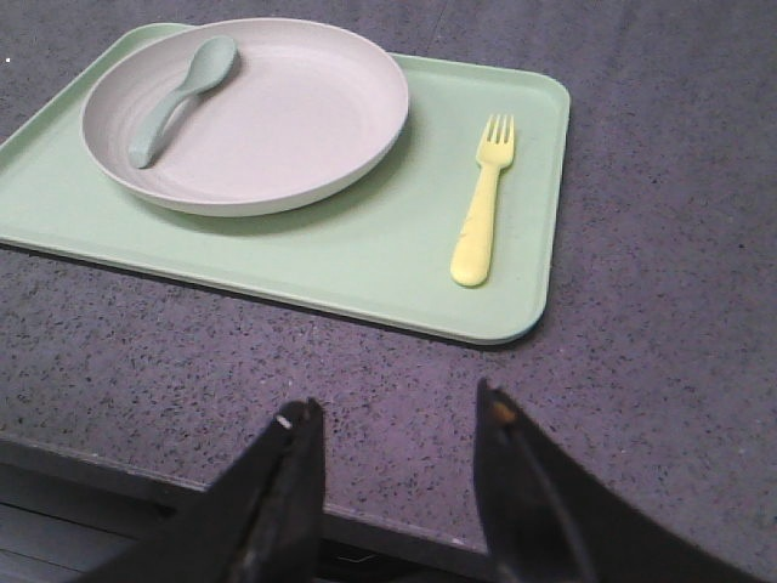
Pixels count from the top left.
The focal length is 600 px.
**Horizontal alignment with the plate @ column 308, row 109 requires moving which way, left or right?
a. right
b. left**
b

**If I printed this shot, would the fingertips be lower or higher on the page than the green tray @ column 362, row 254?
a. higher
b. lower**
b

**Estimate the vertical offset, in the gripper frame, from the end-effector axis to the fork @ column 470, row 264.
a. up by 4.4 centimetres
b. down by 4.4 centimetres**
b

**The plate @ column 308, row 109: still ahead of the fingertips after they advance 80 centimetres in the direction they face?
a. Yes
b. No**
b

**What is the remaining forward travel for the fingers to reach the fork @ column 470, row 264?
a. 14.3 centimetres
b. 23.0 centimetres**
b

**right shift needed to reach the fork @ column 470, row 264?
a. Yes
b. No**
a

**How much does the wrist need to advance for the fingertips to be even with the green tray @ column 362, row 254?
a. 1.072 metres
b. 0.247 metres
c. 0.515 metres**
b

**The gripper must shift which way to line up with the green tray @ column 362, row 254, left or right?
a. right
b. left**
b

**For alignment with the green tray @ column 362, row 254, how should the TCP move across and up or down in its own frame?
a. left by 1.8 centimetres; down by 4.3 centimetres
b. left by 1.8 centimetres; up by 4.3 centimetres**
a

